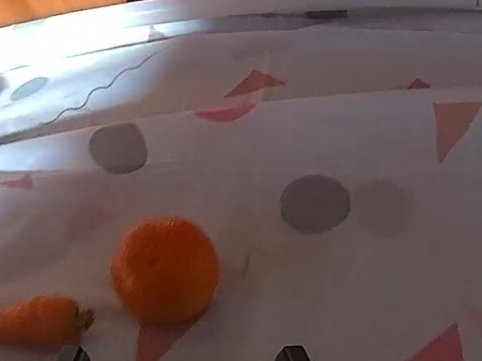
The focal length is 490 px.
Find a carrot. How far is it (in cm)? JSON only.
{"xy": [42, 323], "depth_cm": 17.7}
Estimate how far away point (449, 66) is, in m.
0.249
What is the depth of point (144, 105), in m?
0.279
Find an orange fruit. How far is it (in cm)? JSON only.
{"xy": [162, 261], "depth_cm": 16.6}
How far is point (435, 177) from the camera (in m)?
0.198
